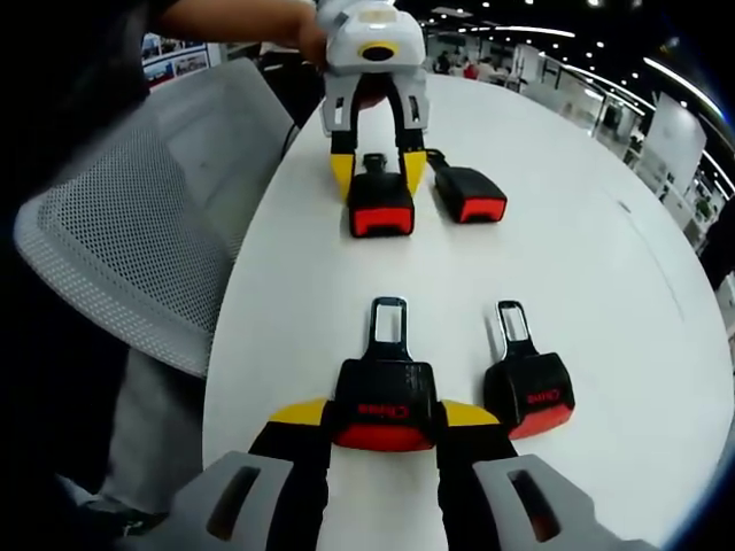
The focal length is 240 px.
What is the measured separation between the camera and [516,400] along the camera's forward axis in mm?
99

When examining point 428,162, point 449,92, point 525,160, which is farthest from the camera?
point 449,92

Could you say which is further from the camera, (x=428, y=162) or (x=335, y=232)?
(x=428, y=162)

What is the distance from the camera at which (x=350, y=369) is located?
119mm

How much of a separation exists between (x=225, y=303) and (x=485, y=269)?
0.685 ft

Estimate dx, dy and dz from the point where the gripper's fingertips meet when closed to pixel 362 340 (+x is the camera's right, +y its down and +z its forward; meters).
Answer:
(-0.012, -0.026, 0.025)

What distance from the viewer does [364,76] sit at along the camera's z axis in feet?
0.540

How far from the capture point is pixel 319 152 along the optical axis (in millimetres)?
305

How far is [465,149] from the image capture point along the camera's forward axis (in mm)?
313

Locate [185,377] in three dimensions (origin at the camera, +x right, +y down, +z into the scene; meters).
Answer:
(-0.142, 0.070, 0.132)

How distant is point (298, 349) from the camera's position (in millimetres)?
147

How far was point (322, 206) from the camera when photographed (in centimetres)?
22.9

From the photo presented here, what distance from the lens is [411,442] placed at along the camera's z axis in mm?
96

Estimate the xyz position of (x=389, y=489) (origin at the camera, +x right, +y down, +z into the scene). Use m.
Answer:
(0.008, 0.113, 0.098)

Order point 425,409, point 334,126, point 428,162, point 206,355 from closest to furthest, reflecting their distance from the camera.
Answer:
point 425,409, point 206,355, point 334,126, point 428,162

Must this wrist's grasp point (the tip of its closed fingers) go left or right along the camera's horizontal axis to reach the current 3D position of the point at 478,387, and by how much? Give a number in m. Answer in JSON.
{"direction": "right", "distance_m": 0.059}

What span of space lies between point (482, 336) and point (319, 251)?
139 millimetres

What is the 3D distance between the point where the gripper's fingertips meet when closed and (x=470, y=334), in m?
0.070

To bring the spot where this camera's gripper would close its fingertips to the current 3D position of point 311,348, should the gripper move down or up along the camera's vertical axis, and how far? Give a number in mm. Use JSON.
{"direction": "up", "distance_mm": 21}

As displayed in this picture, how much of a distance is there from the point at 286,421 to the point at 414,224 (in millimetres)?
165

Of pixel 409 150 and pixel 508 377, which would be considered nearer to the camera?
pixel 508 377

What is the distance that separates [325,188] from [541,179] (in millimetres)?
309

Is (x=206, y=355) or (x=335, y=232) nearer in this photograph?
(x=206, y=355)

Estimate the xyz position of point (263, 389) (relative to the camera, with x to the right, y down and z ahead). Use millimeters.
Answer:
(-70, 66, 131)

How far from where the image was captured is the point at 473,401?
0.413ft

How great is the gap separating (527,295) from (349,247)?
5.90 inches

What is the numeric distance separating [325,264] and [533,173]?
332mm
